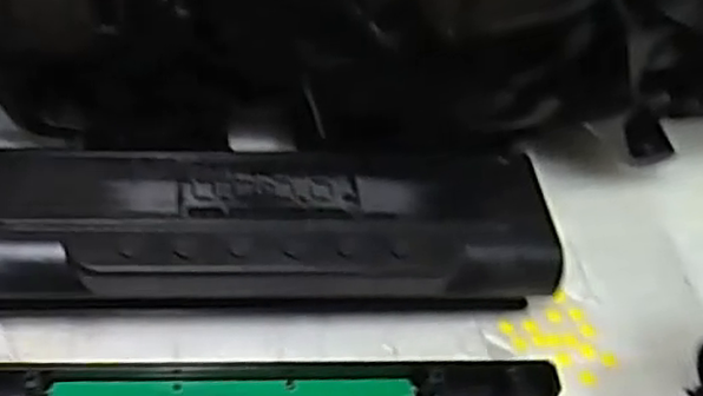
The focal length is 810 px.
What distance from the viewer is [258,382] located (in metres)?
0.31

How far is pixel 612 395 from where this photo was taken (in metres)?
0.34

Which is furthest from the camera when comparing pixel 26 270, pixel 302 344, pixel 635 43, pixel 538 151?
pixel 538 151

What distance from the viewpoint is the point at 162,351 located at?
1.056 ft

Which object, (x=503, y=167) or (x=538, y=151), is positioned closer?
(x=503, y=167)

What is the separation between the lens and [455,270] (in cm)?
34.0

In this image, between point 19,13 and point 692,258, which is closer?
point 19,13

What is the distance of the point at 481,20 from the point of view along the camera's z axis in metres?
0.35

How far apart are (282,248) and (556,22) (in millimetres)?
147

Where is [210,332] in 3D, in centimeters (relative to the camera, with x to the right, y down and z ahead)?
(-5.9, 5.7, 33.4)

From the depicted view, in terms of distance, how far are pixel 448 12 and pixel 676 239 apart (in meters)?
0.16

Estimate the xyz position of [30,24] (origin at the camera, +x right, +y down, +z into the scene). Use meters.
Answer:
(-0.136, -0.074, 0.330)

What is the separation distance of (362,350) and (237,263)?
65 millimetres

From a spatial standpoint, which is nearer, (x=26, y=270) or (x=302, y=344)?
(x=26, y=270)

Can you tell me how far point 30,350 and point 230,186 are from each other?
4.17 inches

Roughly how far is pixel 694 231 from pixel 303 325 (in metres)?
0.20

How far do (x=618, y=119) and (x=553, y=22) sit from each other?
0.189 feet

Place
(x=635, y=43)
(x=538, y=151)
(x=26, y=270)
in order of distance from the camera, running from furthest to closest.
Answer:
(x=538, y=151)
(x=635, y=43)
(x=26, y=270)

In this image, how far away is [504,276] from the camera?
34.5cm

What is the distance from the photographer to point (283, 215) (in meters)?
0.34

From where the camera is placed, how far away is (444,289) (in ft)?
1.13

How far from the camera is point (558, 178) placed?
1.366 feet

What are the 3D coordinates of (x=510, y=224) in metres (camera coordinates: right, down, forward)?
(0.065, 0.012, 0.359)
